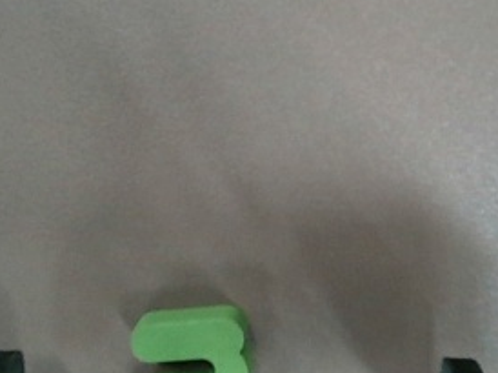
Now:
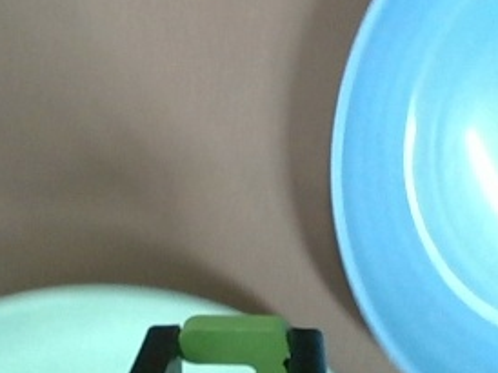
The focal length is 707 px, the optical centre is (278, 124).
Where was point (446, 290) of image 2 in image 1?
out of view
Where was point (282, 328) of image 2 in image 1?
moved
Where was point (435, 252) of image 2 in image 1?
out of view
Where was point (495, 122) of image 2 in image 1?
out of view
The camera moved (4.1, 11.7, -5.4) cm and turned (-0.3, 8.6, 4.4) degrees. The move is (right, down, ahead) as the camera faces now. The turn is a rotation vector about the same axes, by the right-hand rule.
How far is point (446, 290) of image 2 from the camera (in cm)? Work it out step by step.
In image 1: out of view, so can't triangulate
Depth: about 22.9 cm
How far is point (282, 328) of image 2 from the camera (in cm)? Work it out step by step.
In image 1: it moved, so can't triangulate
Depth: about 14.9 cm
